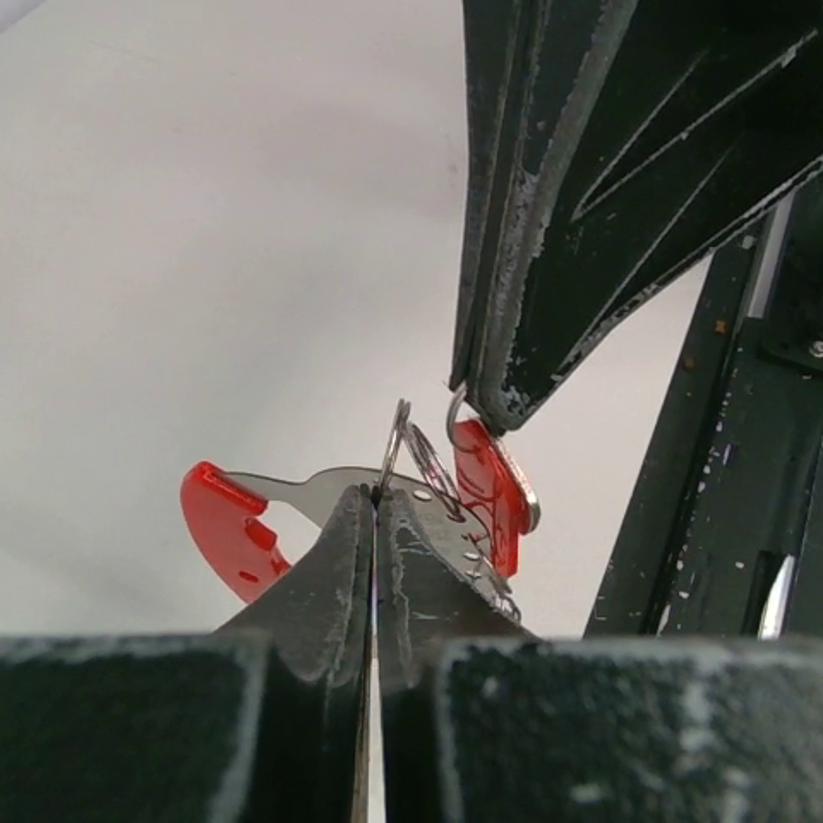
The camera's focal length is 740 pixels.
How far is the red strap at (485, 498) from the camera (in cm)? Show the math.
Physical size ≈ 1.2 cm
Edges: (467, 507), (517, 483)
Size in pixels = sqrt((517 - 467)^2 + (507 - 483)^2) = 55 px
Depth = focal length * physical size / size in pixels = 740 * 1.2 / 55 = 16.1 cm
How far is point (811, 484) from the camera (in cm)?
43.6
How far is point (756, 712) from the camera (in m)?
0.032
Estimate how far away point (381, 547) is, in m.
0.111
